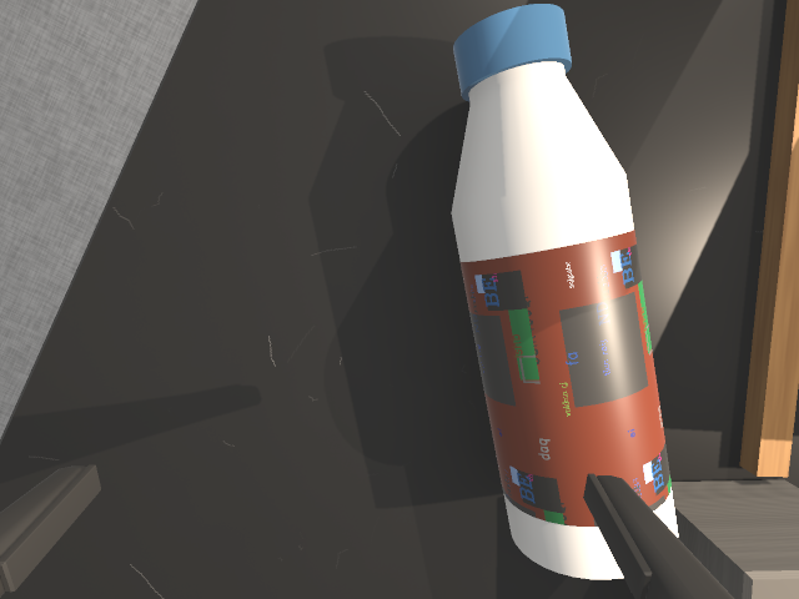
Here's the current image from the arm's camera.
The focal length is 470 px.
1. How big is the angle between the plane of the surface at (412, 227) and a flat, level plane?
Roughly 0°
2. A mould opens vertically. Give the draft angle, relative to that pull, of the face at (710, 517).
Roughly 0°
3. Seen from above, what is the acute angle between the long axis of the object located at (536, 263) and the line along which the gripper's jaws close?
Roughly 77°
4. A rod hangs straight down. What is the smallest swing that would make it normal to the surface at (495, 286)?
Roughly 51°
